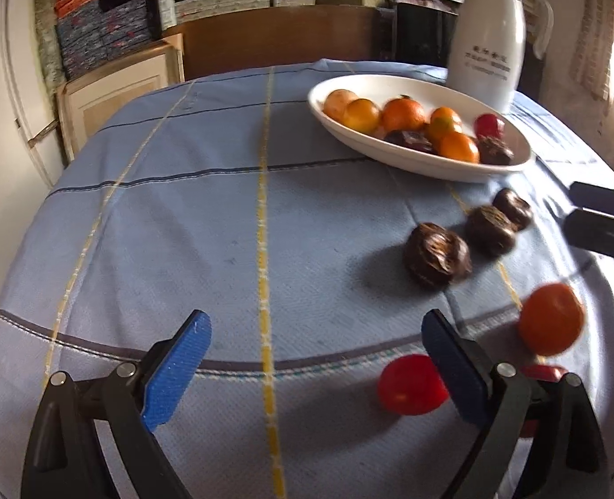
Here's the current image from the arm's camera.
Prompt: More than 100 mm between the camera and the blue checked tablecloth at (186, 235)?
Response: Yes

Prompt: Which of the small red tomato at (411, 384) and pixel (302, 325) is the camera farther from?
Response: Looks like pixel (302, 325).

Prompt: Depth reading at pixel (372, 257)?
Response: Depth: 166 mm.

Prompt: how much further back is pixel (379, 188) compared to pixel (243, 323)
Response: 68 mm farther.

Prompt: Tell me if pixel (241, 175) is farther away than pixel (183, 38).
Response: No

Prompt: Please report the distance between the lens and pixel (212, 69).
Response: Maybe 886 mm.

